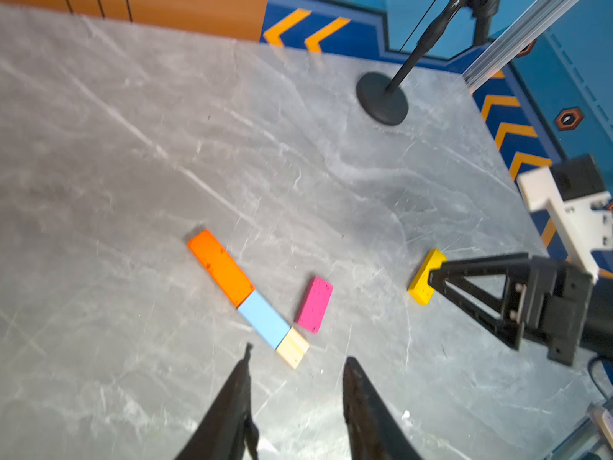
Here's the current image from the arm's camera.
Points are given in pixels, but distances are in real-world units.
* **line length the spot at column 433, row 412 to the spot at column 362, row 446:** 14 in
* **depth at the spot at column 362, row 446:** 3 in
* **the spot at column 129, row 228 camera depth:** 11 in
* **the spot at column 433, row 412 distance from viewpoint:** 14 in
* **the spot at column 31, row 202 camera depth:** 10 in
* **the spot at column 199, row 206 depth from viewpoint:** 13 in
